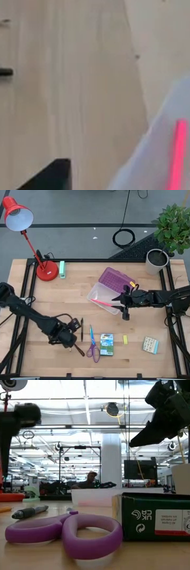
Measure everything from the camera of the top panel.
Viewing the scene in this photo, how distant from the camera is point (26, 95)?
0.306 m

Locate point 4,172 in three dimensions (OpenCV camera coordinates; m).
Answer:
(-0.056, 0.048, 0.263)

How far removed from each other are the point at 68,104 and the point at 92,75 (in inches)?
1.36

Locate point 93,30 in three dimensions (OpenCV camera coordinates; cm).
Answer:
(-0.1, -5.4, 36.0)

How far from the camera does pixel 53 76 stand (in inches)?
12.62

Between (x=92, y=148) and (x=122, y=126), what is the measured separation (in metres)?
0.029

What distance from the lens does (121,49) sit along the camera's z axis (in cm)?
34.8

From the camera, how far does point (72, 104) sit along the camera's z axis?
30.4 cm

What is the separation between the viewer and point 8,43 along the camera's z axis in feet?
1.112

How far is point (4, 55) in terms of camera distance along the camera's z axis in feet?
1.085

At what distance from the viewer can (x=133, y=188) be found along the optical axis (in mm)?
263

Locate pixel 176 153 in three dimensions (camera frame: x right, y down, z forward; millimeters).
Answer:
(53, 39, 280)

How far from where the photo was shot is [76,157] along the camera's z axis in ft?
0.899

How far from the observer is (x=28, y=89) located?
0.309 m
